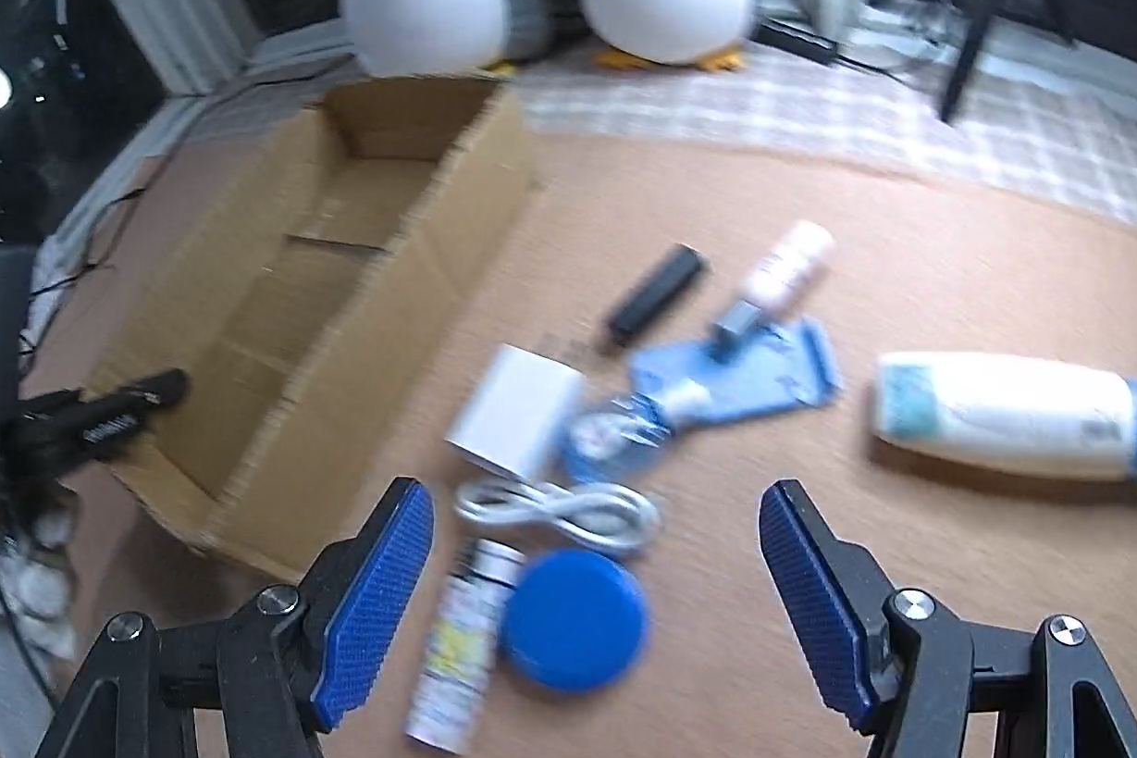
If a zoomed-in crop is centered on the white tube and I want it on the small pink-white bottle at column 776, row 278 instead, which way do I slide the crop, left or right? right
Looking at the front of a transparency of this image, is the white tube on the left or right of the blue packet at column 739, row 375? left
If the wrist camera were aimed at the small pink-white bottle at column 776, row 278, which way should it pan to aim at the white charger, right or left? left
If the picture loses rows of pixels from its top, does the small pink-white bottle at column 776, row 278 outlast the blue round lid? no
